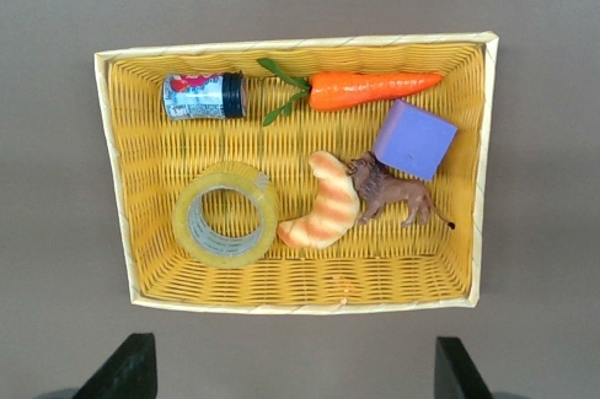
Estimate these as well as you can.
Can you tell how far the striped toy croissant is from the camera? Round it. 54 centimeters.
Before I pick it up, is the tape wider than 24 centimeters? No.
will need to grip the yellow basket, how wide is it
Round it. 39 centimeters.
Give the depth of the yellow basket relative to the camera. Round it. 56 centimeters.
